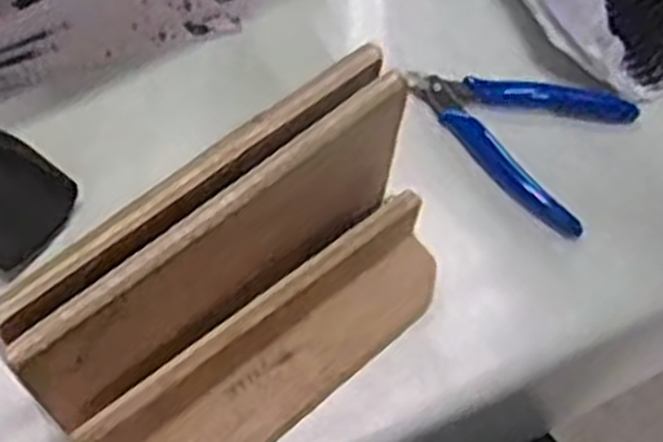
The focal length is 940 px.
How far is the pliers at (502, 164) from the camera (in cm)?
52.1
